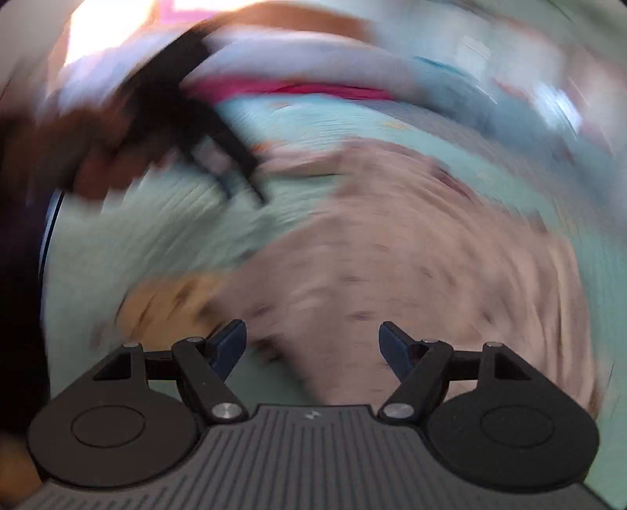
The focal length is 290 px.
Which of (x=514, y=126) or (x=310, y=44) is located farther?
(x=514, y=126)

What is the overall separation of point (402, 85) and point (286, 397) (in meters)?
1.694

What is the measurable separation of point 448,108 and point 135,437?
2609mm

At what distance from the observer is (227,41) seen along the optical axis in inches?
30.56

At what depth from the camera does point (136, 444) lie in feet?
0.130

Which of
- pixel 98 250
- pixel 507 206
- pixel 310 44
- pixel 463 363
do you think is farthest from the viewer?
pixel 310 44

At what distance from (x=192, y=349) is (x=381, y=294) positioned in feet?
0.594

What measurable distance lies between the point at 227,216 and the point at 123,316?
0.171 metres

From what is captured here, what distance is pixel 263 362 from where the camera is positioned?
0.194 m

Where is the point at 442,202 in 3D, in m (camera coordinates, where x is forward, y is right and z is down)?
(0.395, 0.185, -0.080)

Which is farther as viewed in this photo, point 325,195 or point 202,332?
point 325,195

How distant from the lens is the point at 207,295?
23.2 cm

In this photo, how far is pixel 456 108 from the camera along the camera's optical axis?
1968mm

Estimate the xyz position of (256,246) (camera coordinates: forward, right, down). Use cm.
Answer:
(29.0, -5.9, -1.1)

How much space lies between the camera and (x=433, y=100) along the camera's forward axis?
2.081 m

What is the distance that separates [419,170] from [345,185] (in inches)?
7.35

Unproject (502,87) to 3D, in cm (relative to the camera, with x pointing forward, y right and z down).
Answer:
(160.3, 142.5, -129.5)

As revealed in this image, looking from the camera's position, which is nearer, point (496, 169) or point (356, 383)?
point (356, 383)

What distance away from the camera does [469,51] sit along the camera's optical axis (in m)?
1.657

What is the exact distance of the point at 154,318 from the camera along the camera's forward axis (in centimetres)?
20.3

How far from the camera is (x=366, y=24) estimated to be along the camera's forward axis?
147.8cm

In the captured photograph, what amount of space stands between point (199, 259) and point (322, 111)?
793 mm

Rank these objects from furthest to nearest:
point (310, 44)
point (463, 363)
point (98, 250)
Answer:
point (310, 44)
point (98, 250)
point (463, 363)
